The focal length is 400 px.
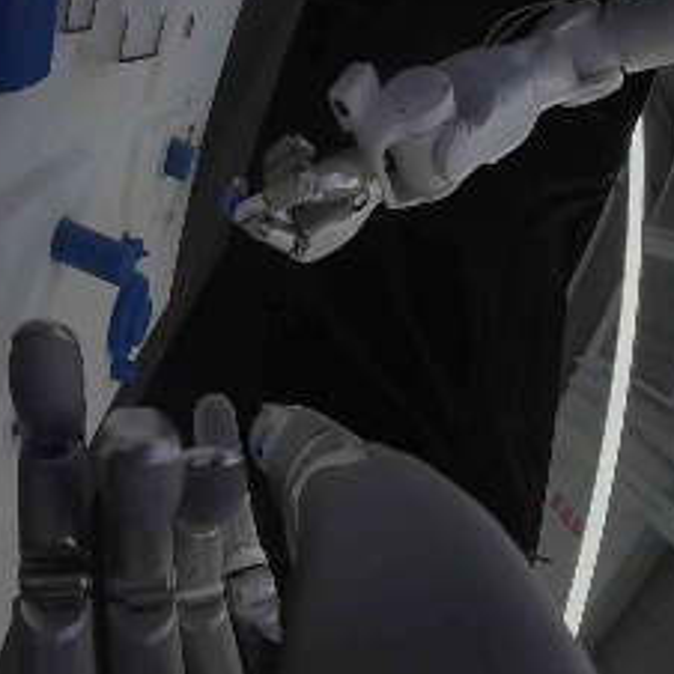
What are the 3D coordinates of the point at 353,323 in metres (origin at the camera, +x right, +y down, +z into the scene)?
(0.040, -0.027, 1.002)

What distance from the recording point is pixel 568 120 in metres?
1.34

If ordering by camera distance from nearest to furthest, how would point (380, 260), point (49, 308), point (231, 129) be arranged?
point (49, 308) < point (231, 129) < point (380, 260)

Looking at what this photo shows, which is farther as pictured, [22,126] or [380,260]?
[380,260]

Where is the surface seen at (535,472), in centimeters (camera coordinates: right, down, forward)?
(64.6, 31.9, 118.2)

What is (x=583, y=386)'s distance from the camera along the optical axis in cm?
240.7

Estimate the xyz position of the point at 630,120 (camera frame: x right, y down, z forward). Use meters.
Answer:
(1.200, -0.807, 1.418)

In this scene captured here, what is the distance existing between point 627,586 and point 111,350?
9.635 ft

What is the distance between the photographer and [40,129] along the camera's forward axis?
0.15m

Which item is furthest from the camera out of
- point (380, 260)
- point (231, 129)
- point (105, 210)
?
point (380, 260)

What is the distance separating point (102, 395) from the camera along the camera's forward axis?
0.33m

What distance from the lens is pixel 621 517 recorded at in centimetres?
194.7

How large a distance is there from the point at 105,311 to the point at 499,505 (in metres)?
1.15

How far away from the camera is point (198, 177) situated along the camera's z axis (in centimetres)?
48.2

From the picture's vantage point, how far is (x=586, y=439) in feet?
7.44

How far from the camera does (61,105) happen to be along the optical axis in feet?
0.52

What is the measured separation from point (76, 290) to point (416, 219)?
97.5 centimetres

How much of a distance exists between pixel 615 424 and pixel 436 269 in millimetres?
1104

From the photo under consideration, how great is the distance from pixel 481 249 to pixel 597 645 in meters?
2.42

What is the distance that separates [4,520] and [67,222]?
0.14 meters

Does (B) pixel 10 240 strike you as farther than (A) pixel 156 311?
No

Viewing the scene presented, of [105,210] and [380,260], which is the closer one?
[105,210]

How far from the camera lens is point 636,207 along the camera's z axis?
1.82m
